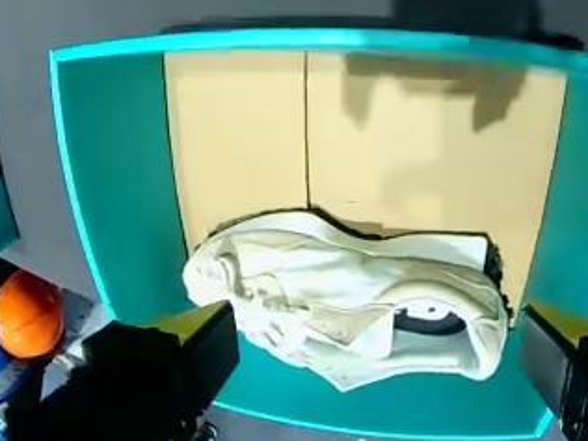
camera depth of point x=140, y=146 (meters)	0.336
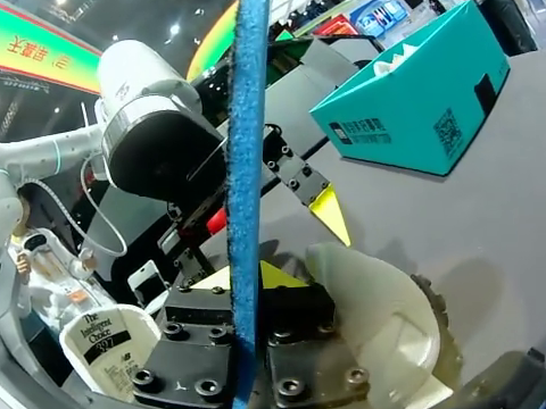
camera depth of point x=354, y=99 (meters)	0.309
